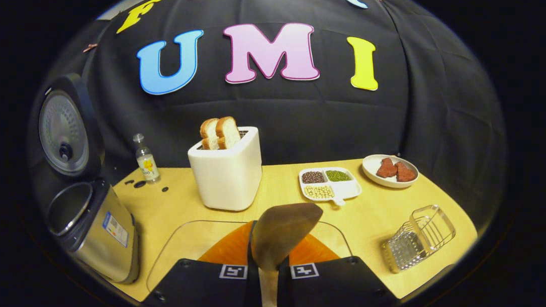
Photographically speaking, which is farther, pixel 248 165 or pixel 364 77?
pixel 364 77

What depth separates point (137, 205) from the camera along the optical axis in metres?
0.309

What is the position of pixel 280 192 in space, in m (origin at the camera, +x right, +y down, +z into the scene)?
(0.020, 0.114, 0.401)

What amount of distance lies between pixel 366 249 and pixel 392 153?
0.764 metres

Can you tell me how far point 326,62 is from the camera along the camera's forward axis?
1.711 ft

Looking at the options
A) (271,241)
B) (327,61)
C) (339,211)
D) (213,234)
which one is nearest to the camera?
(271,241)

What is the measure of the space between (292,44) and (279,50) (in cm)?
6.5

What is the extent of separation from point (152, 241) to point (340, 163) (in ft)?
1.992

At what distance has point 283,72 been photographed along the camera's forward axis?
1.723ft

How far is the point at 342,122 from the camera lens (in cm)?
62.5

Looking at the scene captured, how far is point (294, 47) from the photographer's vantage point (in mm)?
489

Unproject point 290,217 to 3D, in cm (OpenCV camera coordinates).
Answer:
(0.9, 3.5, 7.2)

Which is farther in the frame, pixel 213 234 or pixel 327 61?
pixel 327 61

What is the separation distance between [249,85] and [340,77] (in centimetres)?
36.8

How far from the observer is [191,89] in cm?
50.8

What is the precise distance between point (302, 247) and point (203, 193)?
294 millimetres

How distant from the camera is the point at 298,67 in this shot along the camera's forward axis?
0.522 meters

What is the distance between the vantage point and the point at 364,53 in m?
0.512

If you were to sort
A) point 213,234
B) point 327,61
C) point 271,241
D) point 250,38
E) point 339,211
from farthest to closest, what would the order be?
point 327,61, point 250,38, point 339,211, point 213,234, point 271,241

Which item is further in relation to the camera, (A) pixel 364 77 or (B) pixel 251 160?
(A) pixel 364 77

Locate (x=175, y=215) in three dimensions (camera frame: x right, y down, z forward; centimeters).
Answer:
(-22.9, 16.8, 30.4)

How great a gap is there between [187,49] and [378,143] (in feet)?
3.251

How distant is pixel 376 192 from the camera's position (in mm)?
354
